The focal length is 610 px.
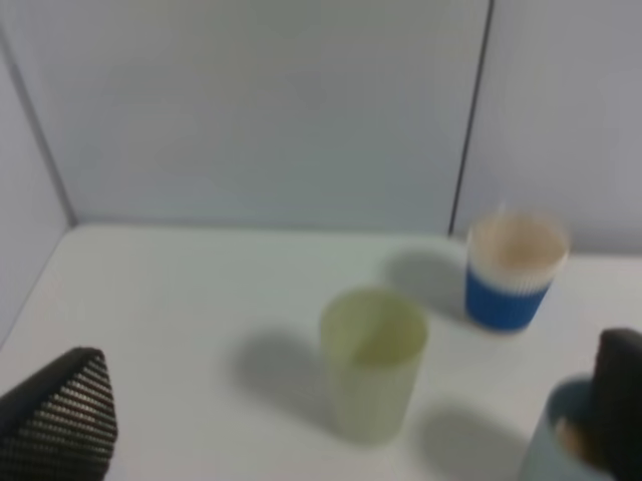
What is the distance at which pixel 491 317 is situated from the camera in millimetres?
535

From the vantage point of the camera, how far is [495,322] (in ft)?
1.75

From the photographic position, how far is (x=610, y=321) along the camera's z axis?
55.4 cm

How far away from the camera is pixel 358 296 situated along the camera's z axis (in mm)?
463

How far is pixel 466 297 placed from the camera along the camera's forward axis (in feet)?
1.83

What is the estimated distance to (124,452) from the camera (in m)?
0.43

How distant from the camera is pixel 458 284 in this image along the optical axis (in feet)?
1.98

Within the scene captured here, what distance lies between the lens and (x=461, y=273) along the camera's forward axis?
24.27 inches
